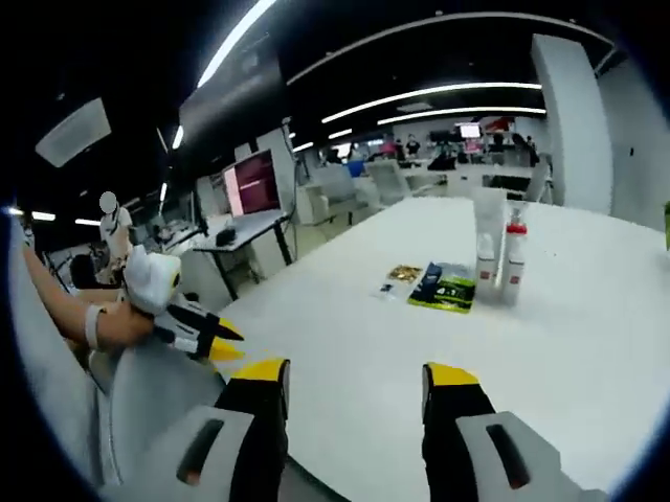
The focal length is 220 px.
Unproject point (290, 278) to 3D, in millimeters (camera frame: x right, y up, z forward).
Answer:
(-158, -44, 578)

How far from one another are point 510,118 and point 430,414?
20.119ft

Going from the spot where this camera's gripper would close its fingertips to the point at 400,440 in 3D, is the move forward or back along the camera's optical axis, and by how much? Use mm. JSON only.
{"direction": "forward", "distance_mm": 44}

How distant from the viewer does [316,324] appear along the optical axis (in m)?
0.386

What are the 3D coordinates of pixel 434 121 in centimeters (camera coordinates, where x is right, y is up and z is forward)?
(205.2, 338.4, 425.5)

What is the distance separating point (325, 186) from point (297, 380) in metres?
2.816

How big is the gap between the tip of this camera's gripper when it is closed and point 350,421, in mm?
151

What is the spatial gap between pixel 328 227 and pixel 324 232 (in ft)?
0.559

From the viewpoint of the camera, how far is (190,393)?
24.5 centimetres

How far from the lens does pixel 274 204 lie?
2.346ft

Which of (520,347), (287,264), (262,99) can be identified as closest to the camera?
(520,347)

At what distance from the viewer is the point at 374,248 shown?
63.5 centimetres

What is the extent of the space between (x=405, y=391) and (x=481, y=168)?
2762 millimetres

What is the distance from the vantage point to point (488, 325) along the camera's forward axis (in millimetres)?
281

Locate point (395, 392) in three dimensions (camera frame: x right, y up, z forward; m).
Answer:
(0.056, -0.159, 0.232)

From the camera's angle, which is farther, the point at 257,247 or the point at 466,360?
the point at 257,247

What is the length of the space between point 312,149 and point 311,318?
535.3cm

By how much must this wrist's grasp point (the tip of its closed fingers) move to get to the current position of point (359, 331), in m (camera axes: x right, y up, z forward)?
(0.005, -0.057, 0.221)

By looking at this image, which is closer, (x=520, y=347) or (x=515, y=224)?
(x=520, y=347)

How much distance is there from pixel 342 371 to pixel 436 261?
0.335m

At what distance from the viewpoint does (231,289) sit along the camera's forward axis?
1561 millimetres

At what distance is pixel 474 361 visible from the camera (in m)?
0.237

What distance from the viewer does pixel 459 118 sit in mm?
3983

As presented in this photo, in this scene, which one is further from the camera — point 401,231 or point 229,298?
point 229,298

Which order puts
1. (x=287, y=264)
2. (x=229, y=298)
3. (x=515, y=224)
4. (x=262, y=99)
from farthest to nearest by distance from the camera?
(x=229, y=298)
(x=287, y=264)
(x=262, y=99)
(x=515, y=224)

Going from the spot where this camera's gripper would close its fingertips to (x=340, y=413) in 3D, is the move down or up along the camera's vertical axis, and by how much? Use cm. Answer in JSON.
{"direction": "down", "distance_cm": 12.5}

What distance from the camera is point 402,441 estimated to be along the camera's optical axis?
17.0 centimetres
